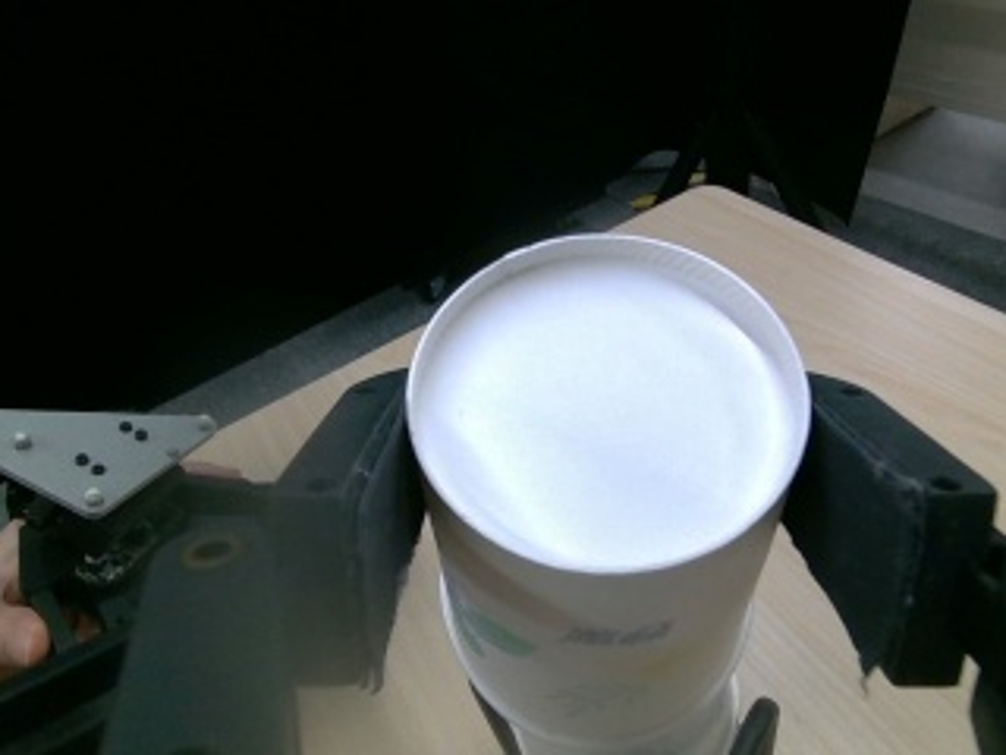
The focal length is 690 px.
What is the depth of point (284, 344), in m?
1.54
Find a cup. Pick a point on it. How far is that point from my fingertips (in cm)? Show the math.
Where the fingertips would meet: pixel (596, 416), depth ≈ 11.2 cm
Cup: pixel (611, 404), depth ≈ 8.6 cm
Forward = object depth - fingertip depth = 8.6 - 11.2 = -2.6 cm
Right of the fingertips ≈ 0.0 cm
Down from the fingertips ≈ -0.3 cm
Total distance = √(forward² + right² + down²) = √((-2.6)² + 0.0² + (-0.3)²) = 2.6 cm
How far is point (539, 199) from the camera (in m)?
1.55
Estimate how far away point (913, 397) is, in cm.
42.2
